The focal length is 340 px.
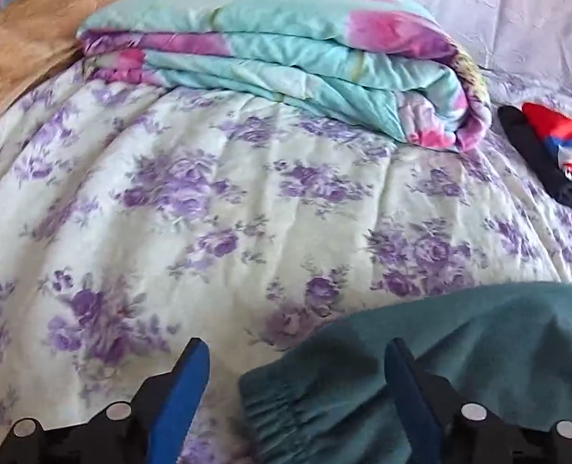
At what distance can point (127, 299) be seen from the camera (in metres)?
0.136

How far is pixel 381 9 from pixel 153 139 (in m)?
0.255

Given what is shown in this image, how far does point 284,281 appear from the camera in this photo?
0.164 meters

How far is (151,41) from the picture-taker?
0.946ft

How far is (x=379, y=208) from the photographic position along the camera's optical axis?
0.217 metres

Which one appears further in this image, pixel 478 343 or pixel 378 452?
pixel 478 343

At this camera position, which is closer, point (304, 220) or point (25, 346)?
point (25, 346)

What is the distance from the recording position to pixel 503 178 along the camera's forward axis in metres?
0.312

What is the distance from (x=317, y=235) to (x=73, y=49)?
0.380m

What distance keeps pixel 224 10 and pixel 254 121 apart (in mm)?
126

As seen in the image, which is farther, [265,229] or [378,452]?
[265,229]

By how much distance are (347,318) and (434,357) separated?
4.7 cm

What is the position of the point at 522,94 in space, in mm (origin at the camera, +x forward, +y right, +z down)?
(504, 452, -279)

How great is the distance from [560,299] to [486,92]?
20.3 centimetres

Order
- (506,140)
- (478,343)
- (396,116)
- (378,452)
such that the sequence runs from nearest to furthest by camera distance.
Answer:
(378,452) < (478,343) < (396,116) < (506,140)

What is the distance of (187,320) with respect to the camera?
137mm

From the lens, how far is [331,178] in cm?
23.1

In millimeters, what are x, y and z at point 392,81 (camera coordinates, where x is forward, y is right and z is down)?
(276, 94, -137)

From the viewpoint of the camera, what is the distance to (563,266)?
230 mm

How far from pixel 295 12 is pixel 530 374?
32.7 cm

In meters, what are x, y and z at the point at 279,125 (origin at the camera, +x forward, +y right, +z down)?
(0.269, -0.005, -0.087)

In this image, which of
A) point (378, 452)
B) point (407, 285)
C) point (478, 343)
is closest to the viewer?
point (378, 452)

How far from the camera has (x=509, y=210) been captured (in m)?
0.242
